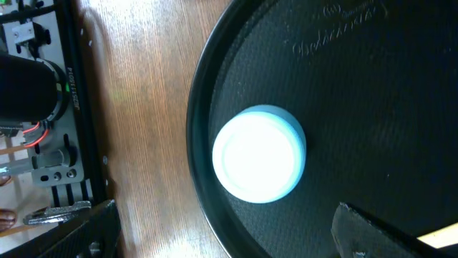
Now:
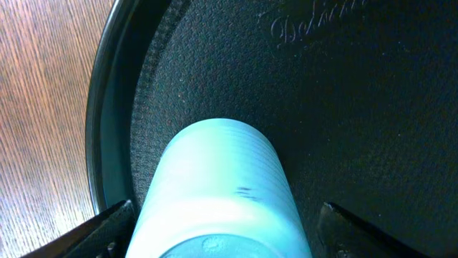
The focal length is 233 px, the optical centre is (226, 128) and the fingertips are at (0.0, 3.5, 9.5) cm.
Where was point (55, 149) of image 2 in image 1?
[165, 128]
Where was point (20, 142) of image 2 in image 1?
[148, 125]
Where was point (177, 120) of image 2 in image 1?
[237, 107]
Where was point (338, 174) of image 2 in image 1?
[349, 140]
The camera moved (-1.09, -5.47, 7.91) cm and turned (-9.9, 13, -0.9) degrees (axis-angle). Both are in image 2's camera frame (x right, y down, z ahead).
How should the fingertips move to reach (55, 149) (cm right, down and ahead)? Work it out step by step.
Match in image 1: (165, 128)
Lens distortion: small
Without the rotation = (165, 128) rotated by (9.9, -13, 0.9) degrees = (102, 84)
Parallax in y = 84 - 149 = -65 px
Pixels from centre = 84 - 128 = -44 px
Depth = (focal length * move down - pixels from centre * move ahead) / parallax = (233 * (-5.47) - (-44) * 7.91) / (-65) = (-1274.51 - (-348.04)) / (-65) = -926.47 / (-65) = 14.3 cm
Right of the camera ≈ -10.7 cm
Down from the camera ≈ 1.3 cm
Offset = (right, down, depth) - fingertips = (-10.7, 1.3, 14.3) - (0.0, 3.5, 9.5) = (-10.7, -2.2, 4.8) cm
If I closed now, would that point be between the fingertips? no
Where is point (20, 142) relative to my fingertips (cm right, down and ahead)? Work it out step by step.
Match in image 1: (148, 125)
Lens distortion: small
Without the rotation = (148, 125) rotated by (9.9, -13, 0.9) degrees = (81, 80)
Parallax in y = 80 - 142 = -62 px
Pixels from centre = 80 - 128 = -48 px
Depth = (focal length * move down - pixels from centre * move ahead) / parallax = (233 * (-5.47) - (-48) * 7.91) / (-62) = (-1274.51 - (-379.68)) / (-62) = -894.83 / (-62) = 14.4 cm
Right of the camera ≈ -12.9 cm
Down from the camera ≈ 0.9 cm
Offset = (right, down, depth) - fingertips = (-12.9, 0.9, 14.4) - (0.0, 3.5, 9.5) = (-12.9, -2.6, 4.9) cm
If I closed now, would that point be between the fingertips? no
